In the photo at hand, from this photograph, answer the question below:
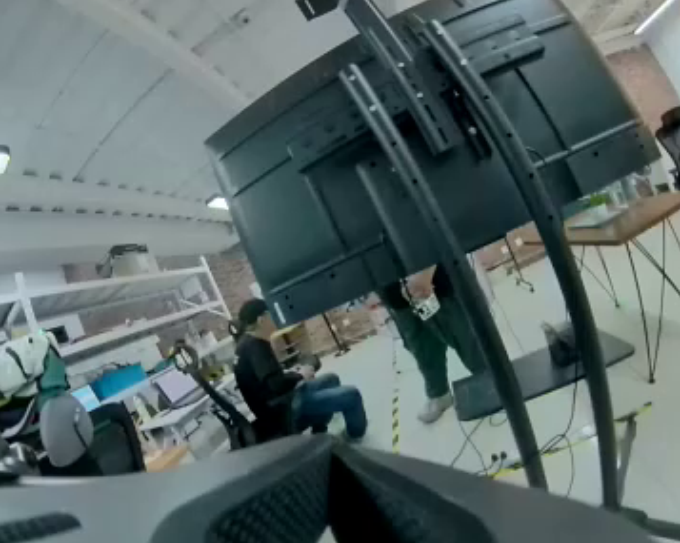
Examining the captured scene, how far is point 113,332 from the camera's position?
182.3 centimetres

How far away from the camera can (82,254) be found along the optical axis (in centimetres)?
251.0

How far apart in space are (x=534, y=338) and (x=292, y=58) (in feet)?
9.84

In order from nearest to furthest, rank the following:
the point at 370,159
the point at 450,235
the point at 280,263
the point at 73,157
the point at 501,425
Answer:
the point at 450,235 → the point at 370,159 → the point at 280,263 → the point at 501,425 → the point at 73,157

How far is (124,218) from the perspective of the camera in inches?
116.97

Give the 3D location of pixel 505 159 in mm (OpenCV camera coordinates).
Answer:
(340, -233, 532)

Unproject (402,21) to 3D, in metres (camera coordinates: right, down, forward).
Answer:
(0.178, -0.694, 0.657)

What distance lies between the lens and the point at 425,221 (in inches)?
22.91

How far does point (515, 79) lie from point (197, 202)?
3992 millimetres

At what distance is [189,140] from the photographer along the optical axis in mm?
2491

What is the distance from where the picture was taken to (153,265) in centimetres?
249.0

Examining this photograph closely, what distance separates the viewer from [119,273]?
2225 mm

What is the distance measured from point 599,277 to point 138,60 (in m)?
4.11

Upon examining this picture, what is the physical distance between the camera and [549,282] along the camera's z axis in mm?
2828

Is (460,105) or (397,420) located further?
(397,420)

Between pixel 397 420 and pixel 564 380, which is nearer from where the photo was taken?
pixel 564 380

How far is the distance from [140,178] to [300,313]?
2911 mm

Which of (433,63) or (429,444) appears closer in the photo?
(433,63)

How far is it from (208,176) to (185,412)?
9.048ft

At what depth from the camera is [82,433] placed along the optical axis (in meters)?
0.36

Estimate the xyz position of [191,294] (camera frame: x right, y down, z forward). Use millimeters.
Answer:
(-1750, 260, 3154)

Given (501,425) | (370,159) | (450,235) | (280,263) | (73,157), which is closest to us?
(450,235)

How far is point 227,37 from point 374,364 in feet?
10.80
